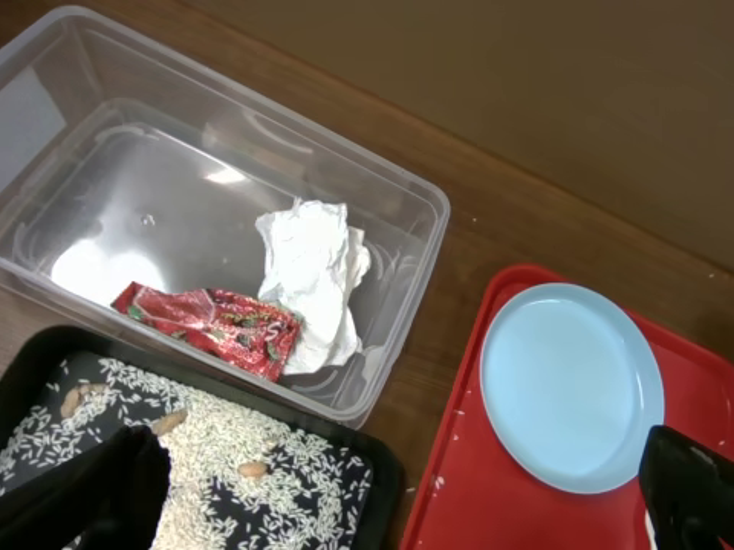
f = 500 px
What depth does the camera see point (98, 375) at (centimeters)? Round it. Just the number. 38
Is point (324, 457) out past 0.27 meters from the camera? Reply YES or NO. YES.
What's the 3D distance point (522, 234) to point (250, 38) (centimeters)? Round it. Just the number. 35
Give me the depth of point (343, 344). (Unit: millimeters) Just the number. 404
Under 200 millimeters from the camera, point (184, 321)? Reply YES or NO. NO.
